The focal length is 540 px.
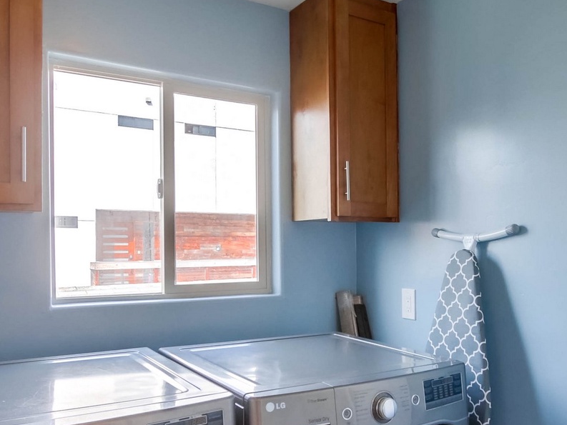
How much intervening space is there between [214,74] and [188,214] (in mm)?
588

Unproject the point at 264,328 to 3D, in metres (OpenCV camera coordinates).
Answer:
(-0.08, 0.52, 2.35)

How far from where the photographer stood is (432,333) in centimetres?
205

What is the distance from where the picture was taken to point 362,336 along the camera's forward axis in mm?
2453

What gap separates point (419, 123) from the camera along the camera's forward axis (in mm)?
2298

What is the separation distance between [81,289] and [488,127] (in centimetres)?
163

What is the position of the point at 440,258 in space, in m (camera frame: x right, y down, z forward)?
(0.64, 0.19, 2.13)

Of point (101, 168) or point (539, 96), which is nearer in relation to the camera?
point (539, 96)

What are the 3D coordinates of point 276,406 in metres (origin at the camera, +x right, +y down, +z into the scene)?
(-0.02, 0.50, 1.33)

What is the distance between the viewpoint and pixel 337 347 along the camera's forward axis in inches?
80.6

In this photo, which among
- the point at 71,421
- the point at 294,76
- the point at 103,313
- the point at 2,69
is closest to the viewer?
the point at 71,421

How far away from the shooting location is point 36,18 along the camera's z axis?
1686 millimetres

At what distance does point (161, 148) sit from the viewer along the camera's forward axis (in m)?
2.30

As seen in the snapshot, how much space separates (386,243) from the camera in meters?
2.44

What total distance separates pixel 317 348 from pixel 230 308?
458 millimetres

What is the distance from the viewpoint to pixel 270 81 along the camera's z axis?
2481 mm

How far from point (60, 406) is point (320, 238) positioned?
4.85 feet

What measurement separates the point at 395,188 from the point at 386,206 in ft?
0.32

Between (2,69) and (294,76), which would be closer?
(2,69)

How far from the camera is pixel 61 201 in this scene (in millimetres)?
2104

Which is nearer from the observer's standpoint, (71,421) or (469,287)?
(71,421)

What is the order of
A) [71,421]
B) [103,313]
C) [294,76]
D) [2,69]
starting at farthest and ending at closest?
1. [294,76]
2. [103,313]
3. [2,69]
4. [71,421]

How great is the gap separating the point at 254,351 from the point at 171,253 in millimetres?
572
